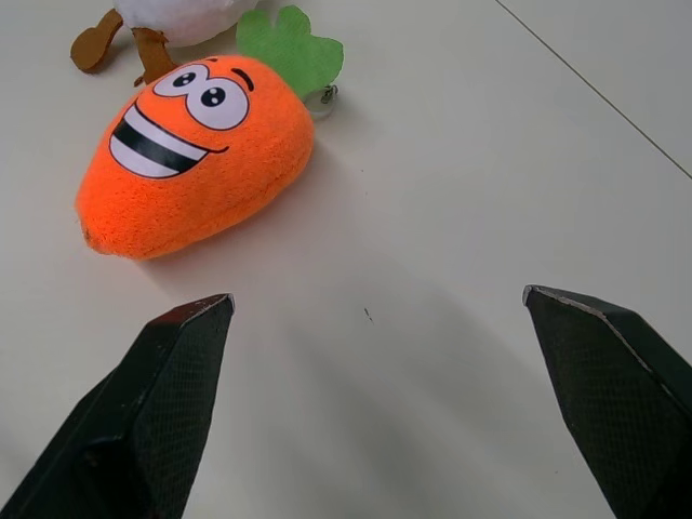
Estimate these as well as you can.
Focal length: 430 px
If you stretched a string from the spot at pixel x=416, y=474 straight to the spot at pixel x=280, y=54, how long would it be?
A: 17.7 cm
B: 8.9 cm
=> A: 17.7 cm
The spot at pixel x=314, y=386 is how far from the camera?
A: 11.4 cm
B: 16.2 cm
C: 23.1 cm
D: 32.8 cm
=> B: 16.2 cm
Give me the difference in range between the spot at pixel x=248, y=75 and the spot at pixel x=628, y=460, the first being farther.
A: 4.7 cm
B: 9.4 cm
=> B: 9.4 cm
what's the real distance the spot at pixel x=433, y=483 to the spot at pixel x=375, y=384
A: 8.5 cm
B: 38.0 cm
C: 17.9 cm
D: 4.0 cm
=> D: 4.0 cm
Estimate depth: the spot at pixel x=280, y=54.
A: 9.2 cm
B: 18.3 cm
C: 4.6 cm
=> B: 18.3 cm
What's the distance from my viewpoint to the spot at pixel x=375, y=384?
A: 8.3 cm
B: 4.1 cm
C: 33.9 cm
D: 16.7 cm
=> D: 16.7 cm
